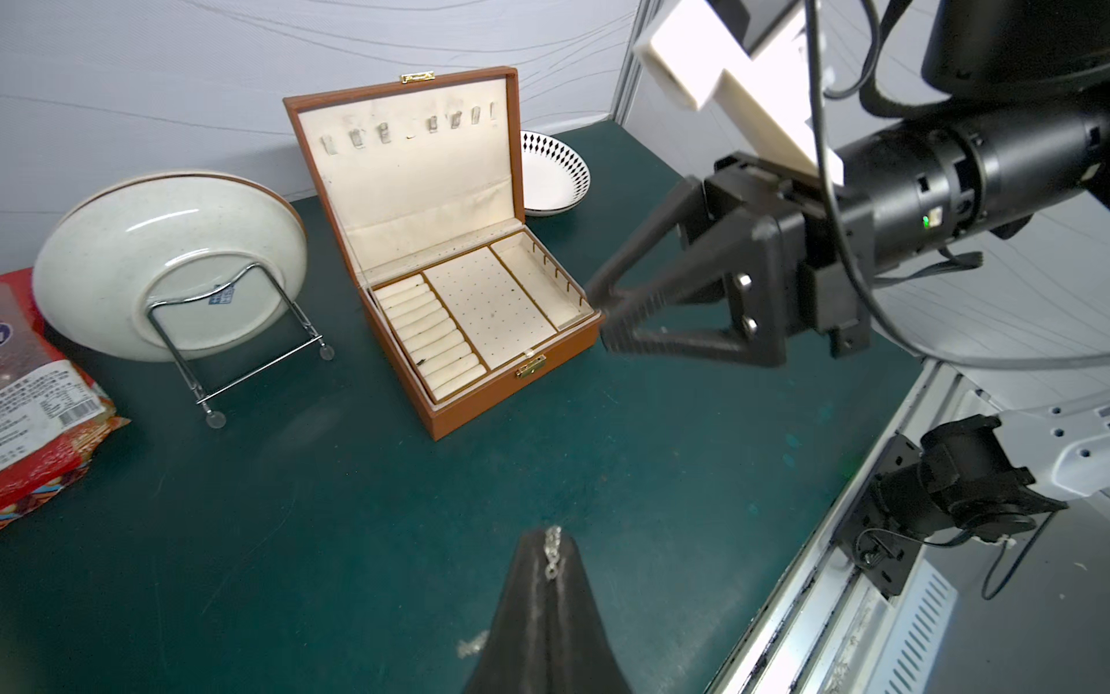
Comparing the box @ <480, 312> with the plate @ <557, 172>, the object at greater depth is the plate.
Edge to edge, the box @ <480, 312> spans twenty-three centimetres.
